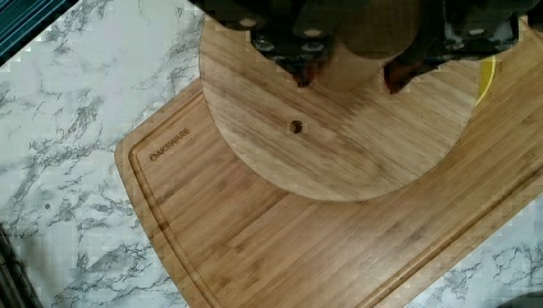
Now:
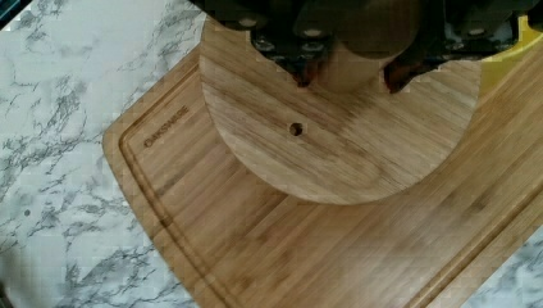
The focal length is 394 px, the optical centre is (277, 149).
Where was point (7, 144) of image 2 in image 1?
[32, 145]
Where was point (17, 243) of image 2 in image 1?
[38, 231]
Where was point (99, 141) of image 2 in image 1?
[112, 150]
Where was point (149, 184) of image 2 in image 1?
[151, 192]
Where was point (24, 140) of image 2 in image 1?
[48, 143]
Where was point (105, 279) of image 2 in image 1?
[109, 268]
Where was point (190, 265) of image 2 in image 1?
[179, 263]
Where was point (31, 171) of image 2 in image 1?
[52, 170]
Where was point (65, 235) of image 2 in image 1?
[79, 228]
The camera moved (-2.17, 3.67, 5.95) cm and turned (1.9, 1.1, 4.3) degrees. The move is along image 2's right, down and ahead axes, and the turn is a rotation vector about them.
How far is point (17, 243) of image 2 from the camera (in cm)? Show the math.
In image 1: (38, 231)
Lens distortion: small
With the camera's turn undone = (38, 231) rotated by (-1.9, -1.1, -4.3) degrees = (33, 264)
Parallax in y = 264 - 243 = 21 px
Pixels from centre = 264 - 149 = 115 px
Depth = (focal length * move down - pixels from centre * move ahead) / parallax = (394 * 3.67 - 115 * 5.95) / 21 = (1445.98 - 684.25) / 21 = 761.73 / 21 = 36.3 cm
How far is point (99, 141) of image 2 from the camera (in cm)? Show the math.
In image 1: (112, 150)
Lens distortion: small
With the camera's turn undone = (112, 150) rotated by (-1.9, -1.1, -4.3) degrees = (104, 176)
Parallax in y = 176 - 141 = 35 px
Pixels from centre = 176 - 149 = 27 px
Depth = (focal length * move down - pixels from centre * move ahead) / parallax = (394 * 3.67 - 27 * 5.95) / 35 = (1445.98 - 160.65) / 35 = 1285.33 / 35 = 36.7 cm
